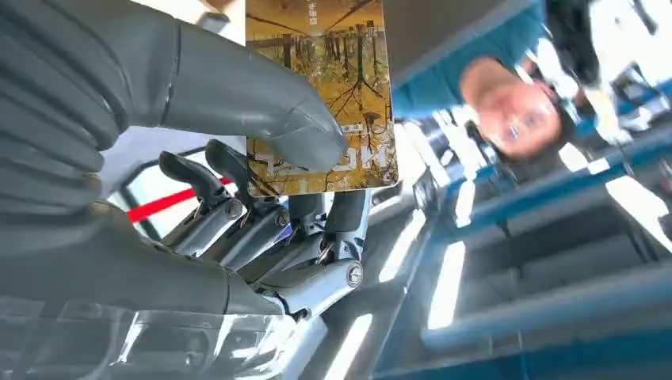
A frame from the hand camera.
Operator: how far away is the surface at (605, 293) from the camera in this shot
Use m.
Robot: 2.140
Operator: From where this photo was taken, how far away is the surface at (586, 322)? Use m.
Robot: 2.213
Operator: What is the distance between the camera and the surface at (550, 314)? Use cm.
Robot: 231.5
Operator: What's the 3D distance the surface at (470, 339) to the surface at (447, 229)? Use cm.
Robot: 195.4
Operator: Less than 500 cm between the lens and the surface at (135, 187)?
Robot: Yes
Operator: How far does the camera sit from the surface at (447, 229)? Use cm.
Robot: 438.7
